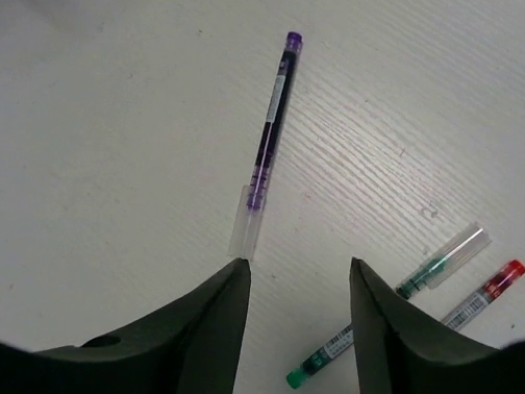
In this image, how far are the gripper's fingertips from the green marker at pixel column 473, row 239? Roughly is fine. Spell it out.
Five inches.
